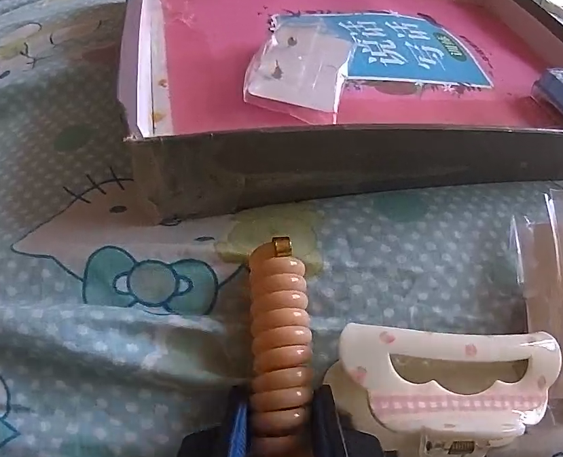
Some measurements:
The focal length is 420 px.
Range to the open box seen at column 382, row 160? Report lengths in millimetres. 145 millimetres
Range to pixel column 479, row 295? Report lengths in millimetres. 138 millimetres
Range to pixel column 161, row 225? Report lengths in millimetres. 141 millimetres
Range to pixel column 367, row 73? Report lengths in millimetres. 211 millimetres
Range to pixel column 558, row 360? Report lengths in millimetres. 108 millimetres
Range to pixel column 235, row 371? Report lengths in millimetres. 113 millimetres
